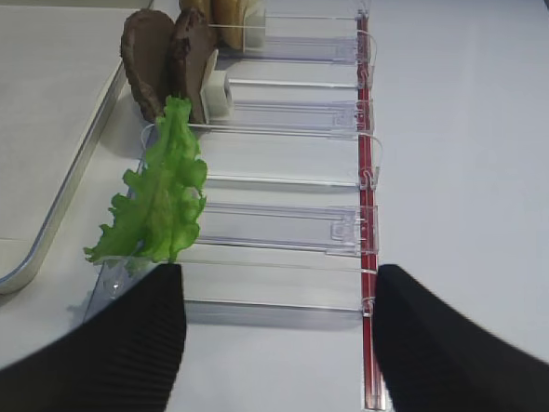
Check if the lettuce near (160, 199) is closer to camera than the point at (318, 8). True or false? -> true
I want to know how far the point at (316, 368) is from the camera. Answer in m. -> 0.263
Work out which of the point at (534, 280) and the point at (373, 61) is closer to the camera. -> point at (534, 280)
From this vantage point, how far off is the point at (387, 241), in m? -> 0.311
